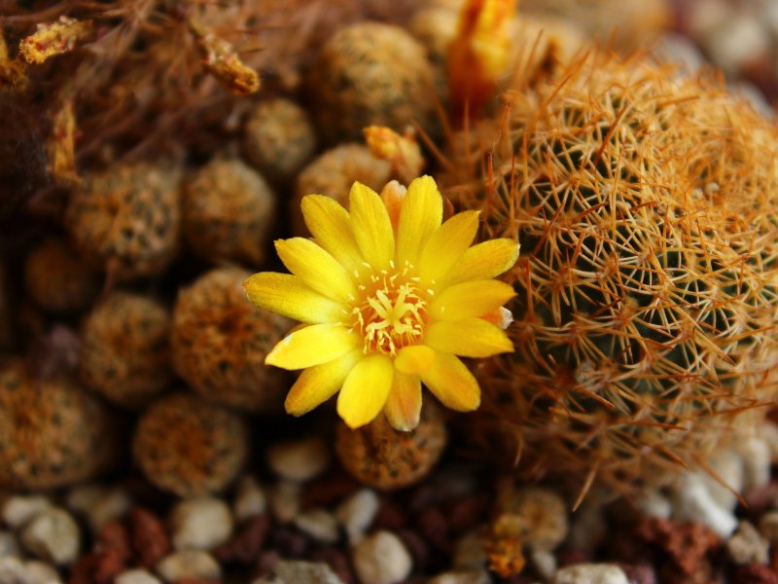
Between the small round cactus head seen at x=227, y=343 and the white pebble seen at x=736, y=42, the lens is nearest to the small round cactus head.
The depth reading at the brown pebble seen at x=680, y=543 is 0.149 meters.
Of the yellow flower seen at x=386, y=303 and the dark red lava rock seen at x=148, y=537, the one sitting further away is the dark red lava rock.
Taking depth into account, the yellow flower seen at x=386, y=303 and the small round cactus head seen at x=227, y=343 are 0.024 meters apart.
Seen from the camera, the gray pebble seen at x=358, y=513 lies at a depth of 0.154 meters.
